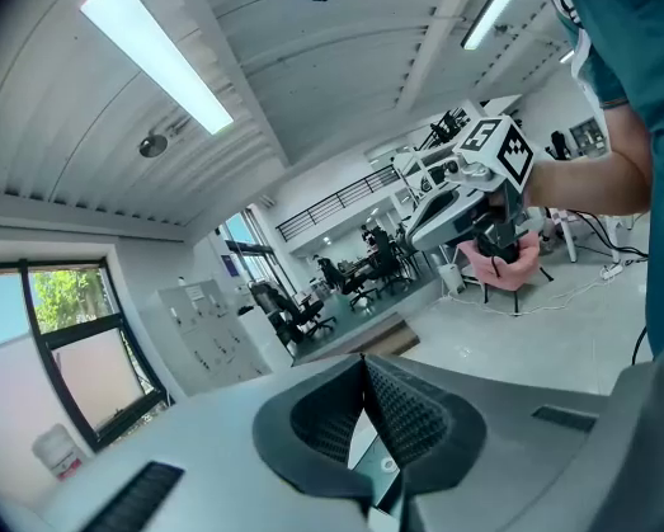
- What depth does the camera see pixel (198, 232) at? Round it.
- Somewhere near 296 centimeters.
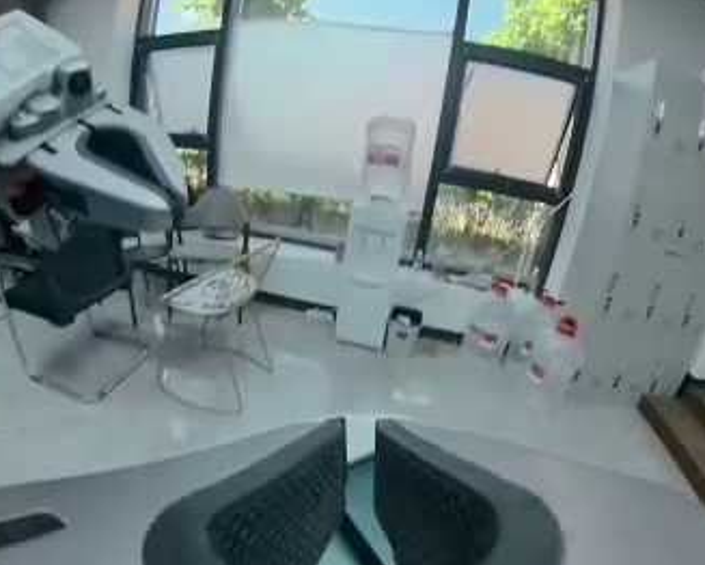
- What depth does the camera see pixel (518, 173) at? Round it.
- Somewhere near 220 centimeters.
